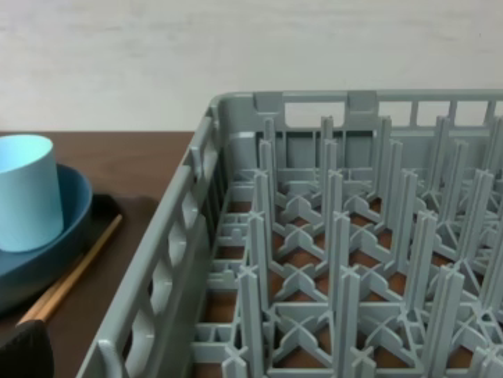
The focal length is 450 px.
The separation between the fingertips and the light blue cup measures 32.3cm.
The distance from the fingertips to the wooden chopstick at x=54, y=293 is 30.1cm.
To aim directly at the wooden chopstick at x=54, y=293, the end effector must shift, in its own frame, down.
